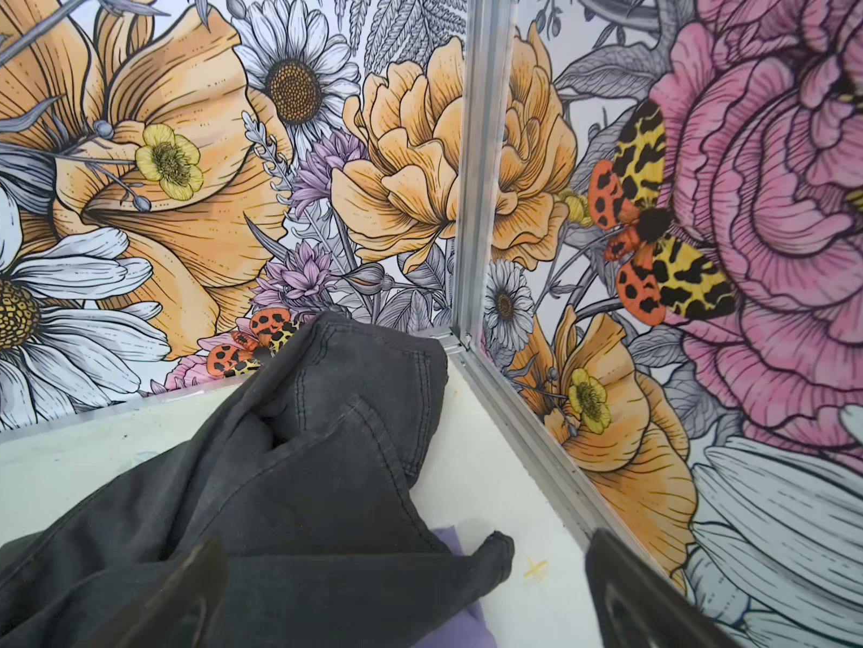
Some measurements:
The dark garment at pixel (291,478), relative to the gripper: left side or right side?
left
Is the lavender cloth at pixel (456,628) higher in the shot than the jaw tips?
no
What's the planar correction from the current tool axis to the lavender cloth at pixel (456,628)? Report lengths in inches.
1.5 inches right / 7.4 inches down
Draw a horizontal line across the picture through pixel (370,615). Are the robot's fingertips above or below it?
above
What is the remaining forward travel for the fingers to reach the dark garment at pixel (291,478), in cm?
roughly 12.5 centimeters
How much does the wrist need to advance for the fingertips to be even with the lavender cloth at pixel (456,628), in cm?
roughly 7.8 centimeters
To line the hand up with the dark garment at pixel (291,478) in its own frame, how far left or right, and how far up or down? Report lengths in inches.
3.0 inches left / 4.1 inches down
